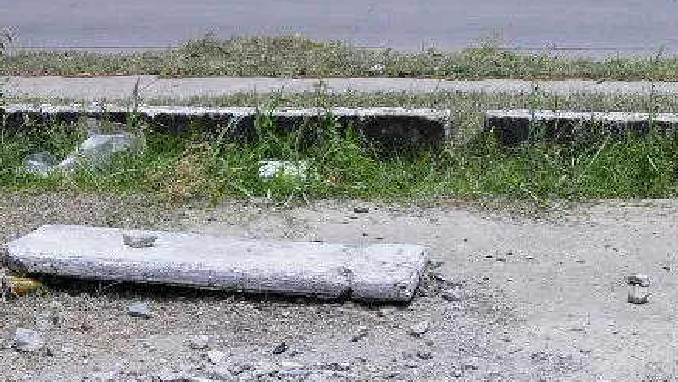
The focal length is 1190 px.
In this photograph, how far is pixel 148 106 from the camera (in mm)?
8590

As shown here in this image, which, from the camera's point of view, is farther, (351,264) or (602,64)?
(602,64)

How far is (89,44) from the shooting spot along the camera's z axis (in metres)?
13.0

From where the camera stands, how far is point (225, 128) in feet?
25.7

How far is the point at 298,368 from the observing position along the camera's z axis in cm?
473

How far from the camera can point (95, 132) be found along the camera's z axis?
8.00m

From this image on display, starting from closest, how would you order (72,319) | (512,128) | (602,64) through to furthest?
(72,319), (512,128), (602,64)

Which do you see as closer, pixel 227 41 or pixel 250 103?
pixel 250 103

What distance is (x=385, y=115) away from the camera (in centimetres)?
782

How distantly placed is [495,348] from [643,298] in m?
0.91

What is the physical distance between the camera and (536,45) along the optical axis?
12398mm

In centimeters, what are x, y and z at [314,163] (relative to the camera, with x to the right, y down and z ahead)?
(-15, -17, 739)

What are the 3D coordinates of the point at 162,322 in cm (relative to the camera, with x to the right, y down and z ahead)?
(-78, 57, 527)

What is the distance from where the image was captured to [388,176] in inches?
290

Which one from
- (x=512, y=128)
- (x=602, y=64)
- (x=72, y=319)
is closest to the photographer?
(x=72, y=319)

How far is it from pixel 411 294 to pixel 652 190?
238cm

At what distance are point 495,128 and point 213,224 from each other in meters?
2.20

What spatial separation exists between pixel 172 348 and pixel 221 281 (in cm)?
56

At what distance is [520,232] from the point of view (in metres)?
6.46

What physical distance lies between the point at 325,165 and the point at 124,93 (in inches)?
128

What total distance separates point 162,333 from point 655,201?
321cm

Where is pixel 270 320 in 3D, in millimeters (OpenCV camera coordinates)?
(-301, 567, 5277)

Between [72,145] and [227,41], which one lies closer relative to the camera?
[72,145]
